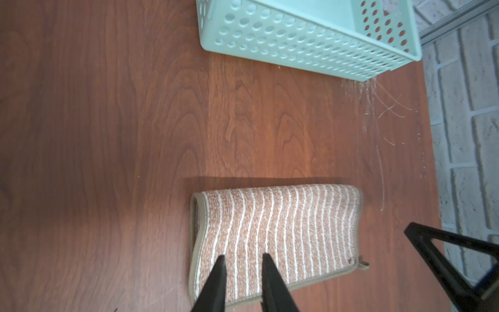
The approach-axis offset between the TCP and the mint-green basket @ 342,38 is 17.1cm.
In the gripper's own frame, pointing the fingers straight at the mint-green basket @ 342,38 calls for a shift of 10.8cm to the right and 11.3cm up.
